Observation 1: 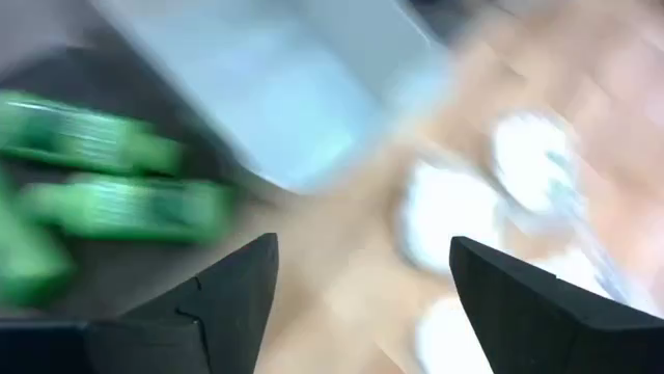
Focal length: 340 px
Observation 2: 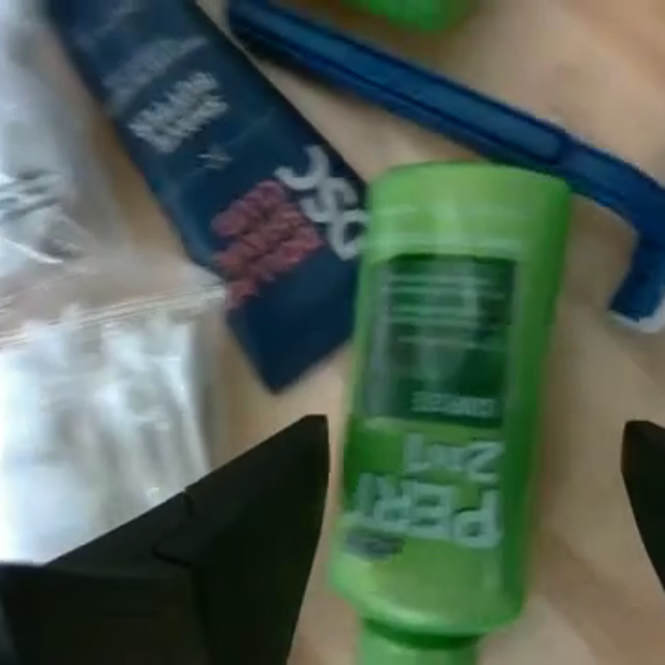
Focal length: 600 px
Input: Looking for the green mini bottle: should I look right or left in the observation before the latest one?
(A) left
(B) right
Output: (A) left
